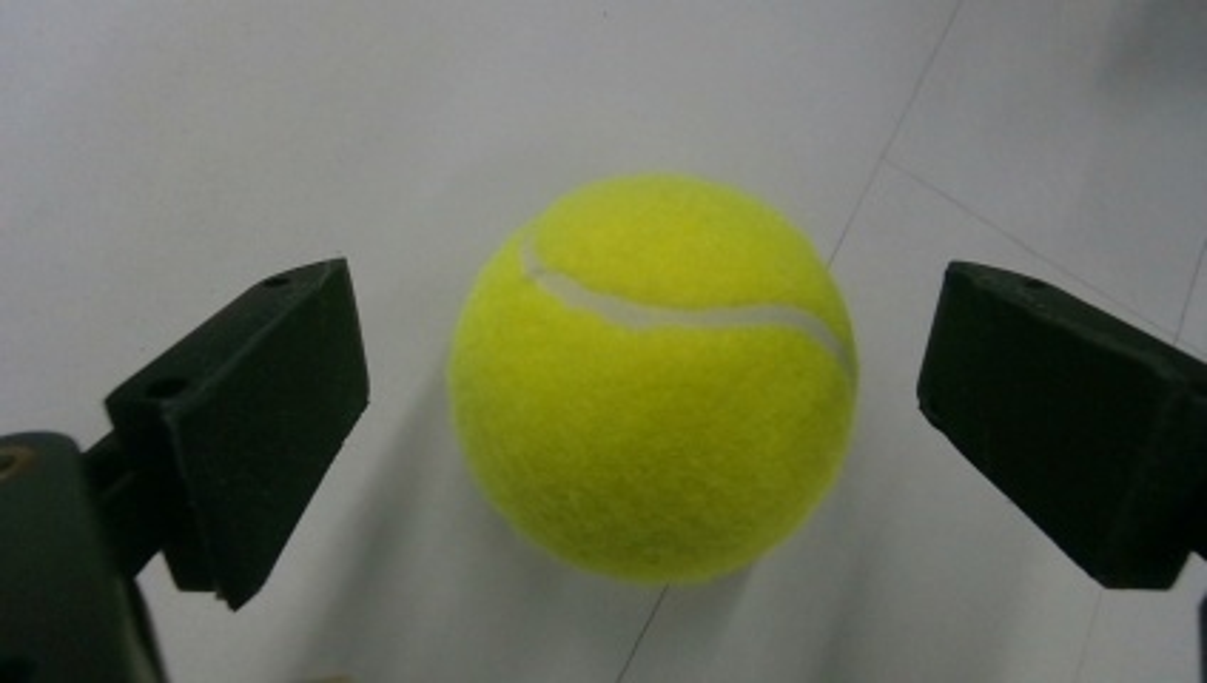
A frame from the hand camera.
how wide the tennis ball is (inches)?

2.3in

